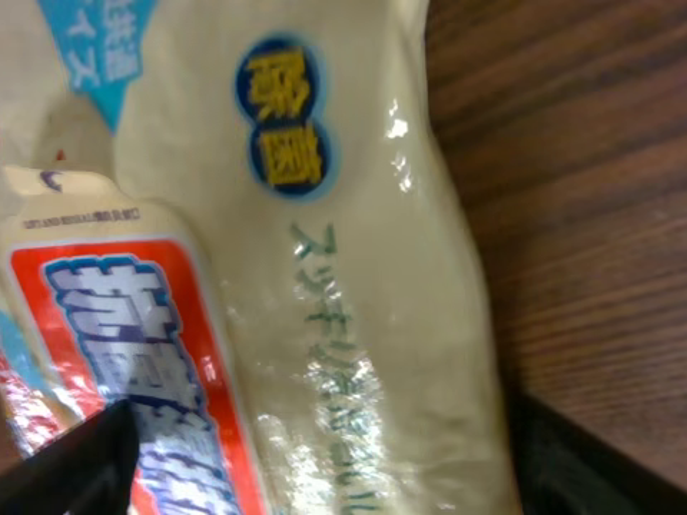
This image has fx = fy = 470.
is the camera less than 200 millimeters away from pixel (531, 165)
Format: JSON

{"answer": true}

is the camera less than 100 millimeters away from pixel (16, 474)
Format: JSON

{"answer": true}

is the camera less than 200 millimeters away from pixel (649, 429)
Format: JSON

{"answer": true}

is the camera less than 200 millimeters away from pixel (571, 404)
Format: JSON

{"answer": true}

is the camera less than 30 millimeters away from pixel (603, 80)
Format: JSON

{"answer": false}

